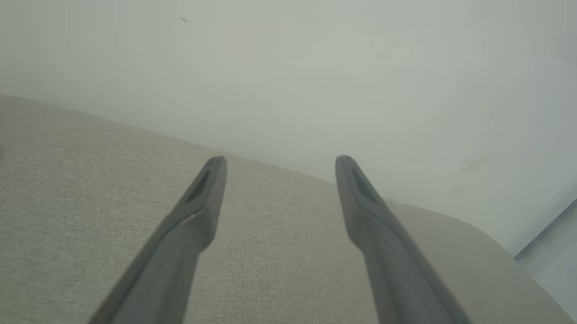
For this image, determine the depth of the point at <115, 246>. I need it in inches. 9.7 in
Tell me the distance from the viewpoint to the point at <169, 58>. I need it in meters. 0.524 m
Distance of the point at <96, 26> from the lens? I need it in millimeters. 478 mm
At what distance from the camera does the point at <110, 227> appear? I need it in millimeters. 260 mm
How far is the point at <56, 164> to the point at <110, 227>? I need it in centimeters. 11.0 cm
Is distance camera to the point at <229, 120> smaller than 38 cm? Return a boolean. false
